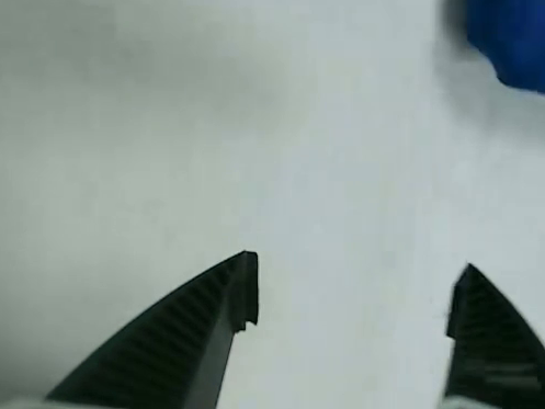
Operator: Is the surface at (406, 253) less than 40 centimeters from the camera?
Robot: Yes.
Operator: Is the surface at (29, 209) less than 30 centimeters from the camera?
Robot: Yes.
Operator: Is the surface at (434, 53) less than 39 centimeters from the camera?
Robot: Yes.
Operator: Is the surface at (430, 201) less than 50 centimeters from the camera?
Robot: Yes.
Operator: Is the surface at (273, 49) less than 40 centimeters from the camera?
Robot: Yes.
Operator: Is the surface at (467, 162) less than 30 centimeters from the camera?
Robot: Yes.
